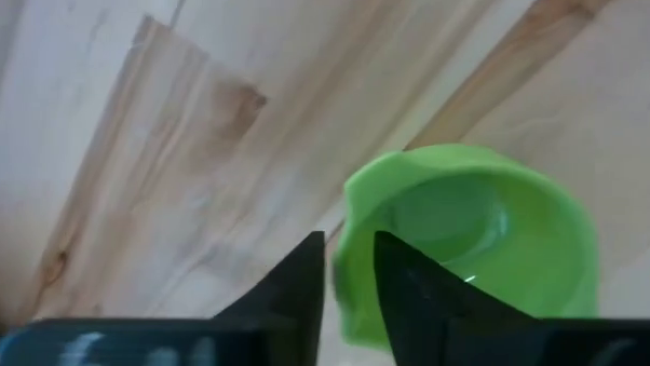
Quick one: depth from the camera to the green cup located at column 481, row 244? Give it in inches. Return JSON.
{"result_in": 4.8}

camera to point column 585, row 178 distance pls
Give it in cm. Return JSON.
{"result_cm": 11.3}

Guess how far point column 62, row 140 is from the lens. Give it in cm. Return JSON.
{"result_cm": 12.3}

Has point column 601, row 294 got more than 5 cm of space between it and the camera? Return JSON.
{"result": true}

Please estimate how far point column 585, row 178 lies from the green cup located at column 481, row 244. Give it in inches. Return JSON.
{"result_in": 1.5}

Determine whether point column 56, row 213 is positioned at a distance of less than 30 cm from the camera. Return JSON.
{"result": true}

